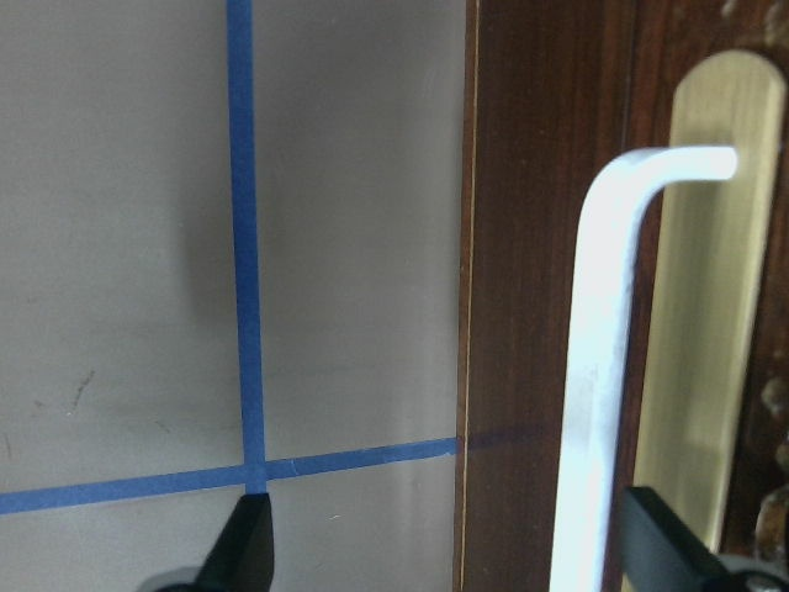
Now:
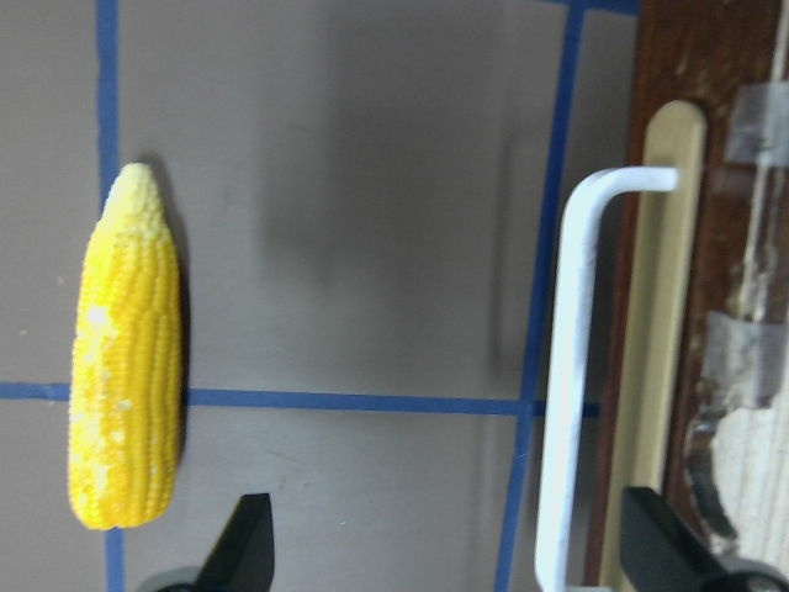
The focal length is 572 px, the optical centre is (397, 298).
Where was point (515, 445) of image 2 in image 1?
hidden
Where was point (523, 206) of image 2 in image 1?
[206, 214]
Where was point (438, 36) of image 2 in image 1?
out of view
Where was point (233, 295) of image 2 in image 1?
out of view
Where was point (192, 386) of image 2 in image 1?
out of view
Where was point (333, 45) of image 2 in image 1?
out of view
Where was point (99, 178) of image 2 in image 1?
out of view
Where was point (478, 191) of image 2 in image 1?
[135, 199]
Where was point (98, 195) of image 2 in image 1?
out of view
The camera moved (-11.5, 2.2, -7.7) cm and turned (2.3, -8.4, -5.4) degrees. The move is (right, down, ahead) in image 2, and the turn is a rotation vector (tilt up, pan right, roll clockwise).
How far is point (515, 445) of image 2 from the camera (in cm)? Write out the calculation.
Same point in image 1: hidden, so can't triangulate
Depth ~ 36.4 cm
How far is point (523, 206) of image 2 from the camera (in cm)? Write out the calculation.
Same point in image 1: (206, 214)
Lens distortion: small
With the camera's turn undone = (206, 214) rotated by (-2.3, 8.4, 5.4) degrees = (303, 227)
Shift in x = 303 - 523 = -220 px
Pixels from centre = 303 - 397 = -94 px
Depth = (focal length * move right - pixels from centre * move ahead) / shift = (572 * (-11.5) - (-94) * (-7.7)) / (-220) = (-6578 - 723.8) / (-220) = -7301.8 / (-220) = 33.2 cm
